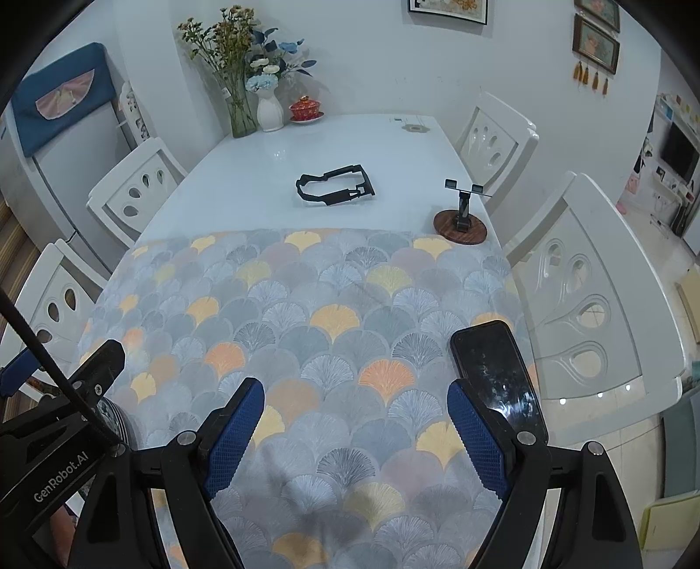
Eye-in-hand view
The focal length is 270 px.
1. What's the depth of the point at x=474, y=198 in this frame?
45.7 centimetres
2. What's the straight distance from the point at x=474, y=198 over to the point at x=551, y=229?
17.1 centimetres
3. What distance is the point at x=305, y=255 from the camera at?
37.5 centimetres
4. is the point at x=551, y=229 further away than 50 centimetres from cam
No
